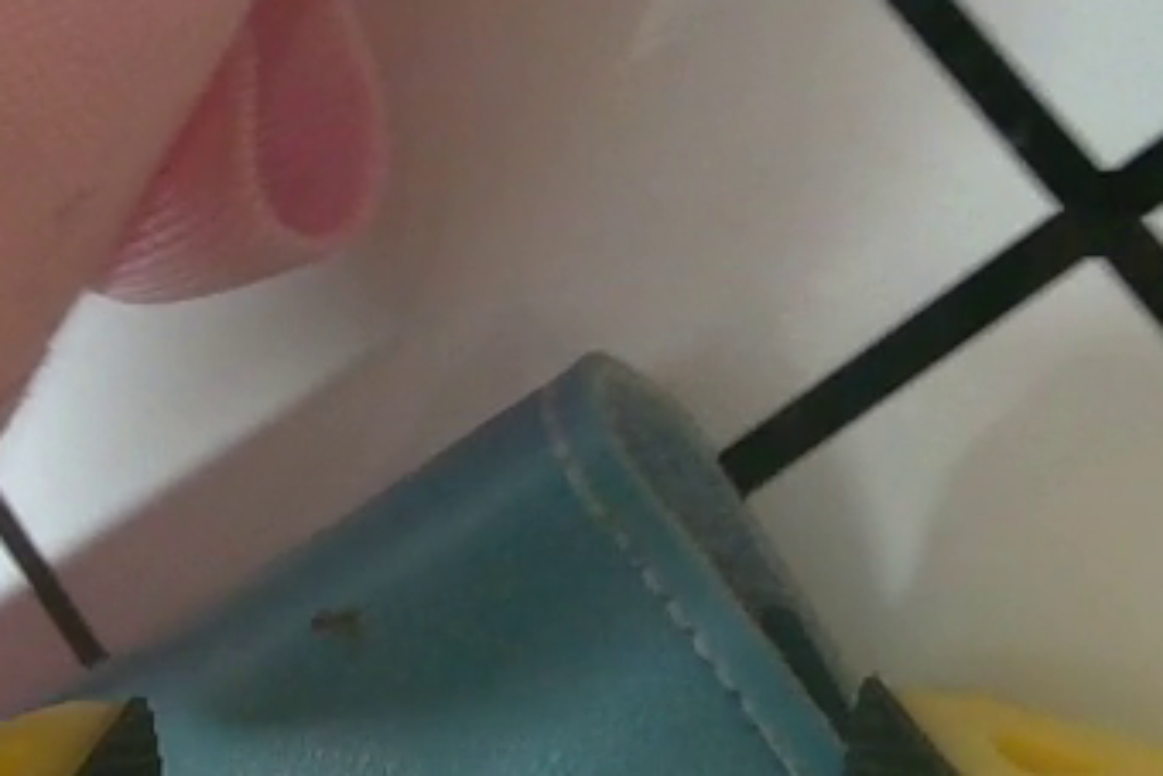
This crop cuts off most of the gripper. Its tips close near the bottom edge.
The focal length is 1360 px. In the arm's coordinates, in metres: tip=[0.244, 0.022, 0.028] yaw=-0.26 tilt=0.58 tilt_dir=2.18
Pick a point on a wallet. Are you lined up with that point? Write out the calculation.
Wallet: pixel (477, 702)
Going straight down, the gripper lands at: (545, 728)
Gap right in the image ≈ -0.006 m
Gap up in the image ≈ 0.002 m
Image right, in the arm's axes = (cos(yaw), sin(yaw)) = (cos(-0.26), sin(-0.26)) = (0.966, -0.257)
Image up, in the arm's axes = (-sin(yaw), cos(yaw)) = (0.257, 0.966)
Move = gap right × image right + gap up × image up = -0.006 × (0.966, -0.257) + 0.002 × (0.257, 0.966) = (-0.005, 0.003) m
Target = tip + move = (0.244, 0.022) + (-0.005, 0.003) = (0.239, 0.025) m
Distance to move = √((-0.005)² + 0.003²) = 0.006 m
Lined up (within 0.02 m)? 0.006 < 0.02, so yes
